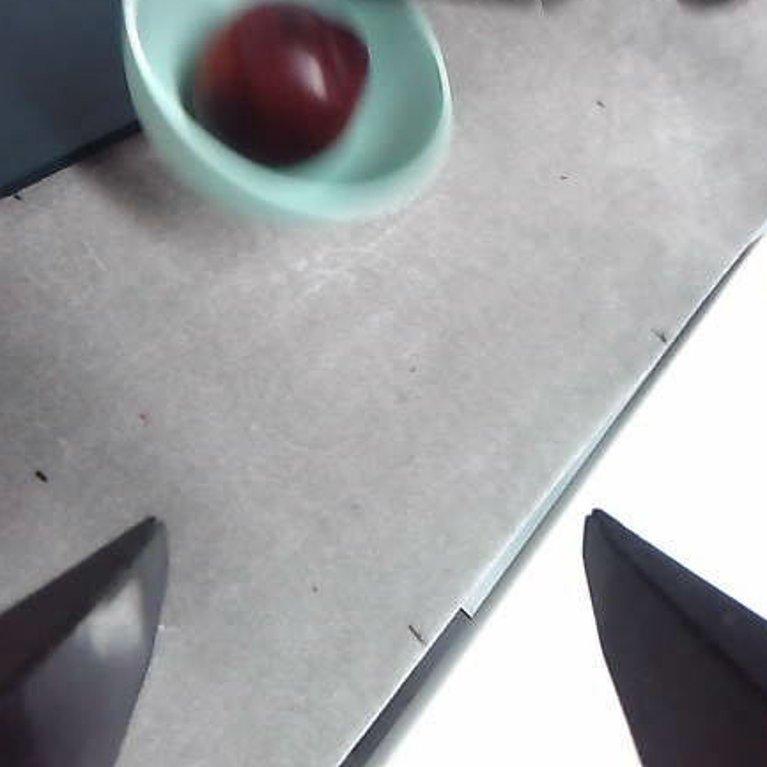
Question: Compute the distance along the gripper's forward axis from the finger tips to the apple.
Answer: 223mm

Question: For the next grasp on the apple, shift left or shift right?
Answer: left

Question: in my own camera frame should I move up or down so I'm pointing straight at the apple
Answer: up

